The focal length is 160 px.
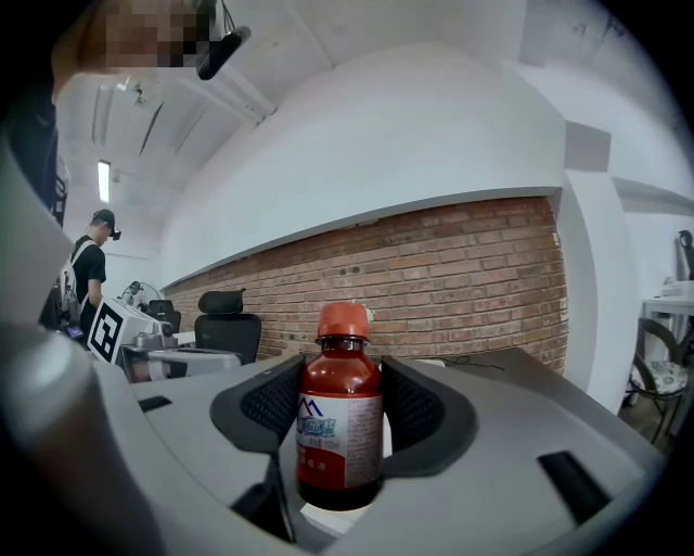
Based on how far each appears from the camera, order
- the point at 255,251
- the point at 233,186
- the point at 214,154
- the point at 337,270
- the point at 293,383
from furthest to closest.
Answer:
the point at 214,154 → the point at 233,186 → the point at 255,251 → the point at 337,270 → the point at 293,383

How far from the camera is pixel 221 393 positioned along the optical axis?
48mm

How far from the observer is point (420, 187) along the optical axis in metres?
0.599

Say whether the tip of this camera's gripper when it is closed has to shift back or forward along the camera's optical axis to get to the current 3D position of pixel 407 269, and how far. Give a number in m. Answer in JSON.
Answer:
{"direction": "forward", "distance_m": 0.631}

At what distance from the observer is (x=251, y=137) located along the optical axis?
1.189 metres

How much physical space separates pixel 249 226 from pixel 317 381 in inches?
47.20

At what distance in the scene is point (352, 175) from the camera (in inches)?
28.53

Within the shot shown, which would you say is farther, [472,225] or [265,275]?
[265,275]

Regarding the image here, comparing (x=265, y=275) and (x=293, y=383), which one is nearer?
(x=293, y=383)

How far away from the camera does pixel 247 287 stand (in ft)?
3.912

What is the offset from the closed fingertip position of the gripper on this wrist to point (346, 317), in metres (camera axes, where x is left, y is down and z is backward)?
(-0.008, -0.028, 0.008)

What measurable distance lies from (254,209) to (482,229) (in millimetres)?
1342

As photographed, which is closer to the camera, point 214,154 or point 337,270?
point 337,270

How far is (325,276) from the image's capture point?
2.979 ft

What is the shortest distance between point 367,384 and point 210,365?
0.148 metres

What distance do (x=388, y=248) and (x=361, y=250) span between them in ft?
0.457

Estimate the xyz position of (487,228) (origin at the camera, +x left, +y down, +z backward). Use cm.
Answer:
(-65.0, -21.8, -59.3)

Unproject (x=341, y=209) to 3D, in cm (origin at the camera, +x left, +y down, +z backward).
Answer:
(1.9, -31.8, -74.0)

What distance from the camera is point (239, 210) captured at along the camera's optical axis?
109.2cm

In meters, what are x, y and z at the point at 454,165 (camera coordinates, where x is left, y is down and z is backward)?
(-0.466, -0.469, -0.538)

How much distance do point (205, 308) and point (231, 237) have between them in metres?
0.575

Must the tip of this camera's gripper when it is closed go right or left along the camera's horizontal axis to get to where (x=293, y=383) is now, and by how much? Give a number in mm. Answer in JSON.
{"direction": "left", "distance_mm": 25}

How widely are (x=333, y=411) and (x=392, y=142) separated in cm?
95.6

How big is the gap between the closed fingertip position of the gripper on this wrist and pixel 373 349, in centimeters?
75.2

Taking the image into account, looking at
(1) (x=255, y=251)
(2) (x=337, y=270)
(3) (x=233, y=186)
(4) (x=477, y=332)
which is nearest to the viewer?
(4) (x=477, y=332)

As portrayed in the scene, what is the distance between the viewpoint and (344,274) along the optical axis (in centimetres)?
86.5

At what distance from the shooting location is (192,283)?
175.4 cm
